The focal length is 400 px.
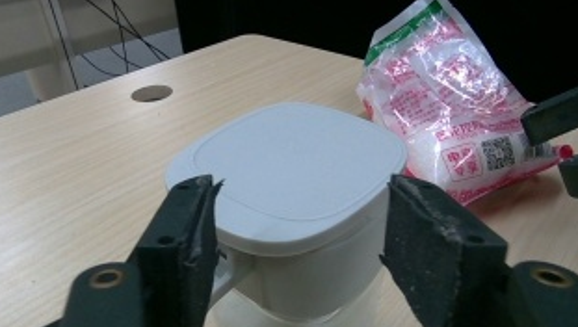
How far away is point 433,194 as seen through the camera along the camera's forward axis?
3.60 inches

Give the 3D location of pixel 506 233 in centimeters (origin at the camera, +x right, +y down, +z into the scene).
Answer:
(15.1, 4.9, 28.5)

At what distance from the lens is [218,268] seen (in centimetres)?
13.1

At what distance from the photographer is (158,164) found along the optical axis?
352mm

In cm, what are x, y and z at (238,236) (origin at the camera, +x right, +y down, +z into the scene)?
(-1.5, 2.2, 11.9)

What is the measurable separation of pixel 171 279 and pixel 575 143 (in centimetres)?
42.1

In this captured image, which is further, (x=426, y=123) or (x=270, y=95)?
(x=270, y=95)

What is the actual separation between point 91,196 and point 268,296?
228 millimetres

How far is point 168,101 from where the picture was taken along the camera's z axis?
46.2cm

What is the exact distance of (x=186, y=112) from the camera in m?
0.44

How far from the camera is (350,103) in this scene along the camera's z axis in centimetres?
46.0

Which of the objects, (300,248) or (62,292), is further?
(62,292)

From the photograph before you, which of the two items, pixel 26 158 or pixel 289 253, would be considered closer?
pixel 289 253

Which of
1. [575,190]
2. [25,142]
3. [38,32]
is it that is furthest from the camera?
[38,32]

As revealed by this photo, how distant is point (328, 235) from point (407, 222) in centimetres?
3.7

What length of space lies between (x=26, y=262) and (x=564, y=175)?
32.1 cm

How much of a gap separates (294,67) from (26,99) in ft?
5.90

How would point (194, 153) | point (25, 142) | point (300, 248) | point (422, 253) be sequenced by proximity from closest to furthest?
1. point (422, 253)
2. point (300, 248)
3. point (194, 153)
4. point (25, 142)

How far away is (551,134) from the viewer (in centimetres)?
25.5

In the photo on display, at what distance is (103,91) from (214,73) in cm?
14.2

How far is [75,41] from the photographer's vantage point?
1.45 metres

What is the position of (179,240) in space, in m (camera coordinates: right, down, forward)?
(-0.020, 0.014, 0.072)

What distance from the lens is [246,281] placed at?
0.14 metres
